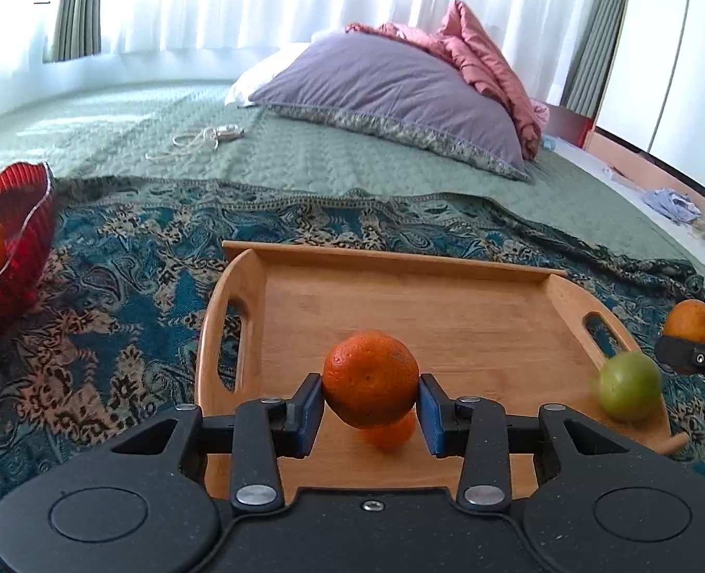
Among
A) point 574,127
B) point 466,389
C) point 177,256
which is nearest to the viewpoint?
point 466,389

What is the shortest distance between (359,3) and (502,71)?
705 millimetres

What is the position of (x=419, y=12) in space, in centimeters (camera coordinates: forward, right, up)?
(121.4, 24.5, 106.0)

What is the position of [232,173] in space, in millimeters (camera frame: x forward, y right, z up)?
(536, -177, 165)

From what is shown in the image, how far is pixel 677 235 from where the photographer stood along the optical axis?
75.2 centimetres

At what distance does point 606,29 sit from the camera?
45.87 inches

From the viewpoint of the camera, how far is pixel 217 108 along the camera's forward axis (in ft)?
2.950

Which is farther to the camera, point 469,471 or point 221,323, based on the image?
point 221,323

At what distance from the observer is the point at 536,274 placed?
0.400 m

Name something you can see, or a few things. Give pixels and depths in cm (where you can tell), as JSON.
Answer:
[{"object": "tray", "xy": [427, 299], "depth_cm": 34.8}, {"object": "smaller mandarin", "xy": [391, 432]}]

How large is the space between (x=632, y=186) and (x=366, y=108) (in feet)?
3.193

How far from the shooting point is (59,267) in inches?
12.02

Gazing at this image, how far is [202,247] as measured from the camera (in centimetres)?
36.0

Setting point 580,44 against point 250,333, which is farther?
point 580,44

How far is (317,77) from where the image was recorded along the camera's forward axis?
0.828 metres

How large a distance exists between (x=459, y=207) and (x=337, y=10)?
1174mm

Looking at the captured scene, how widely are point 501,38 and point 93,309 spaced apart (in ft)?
5.691

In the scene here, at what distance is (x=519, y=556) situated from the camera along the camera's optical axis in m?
0.044
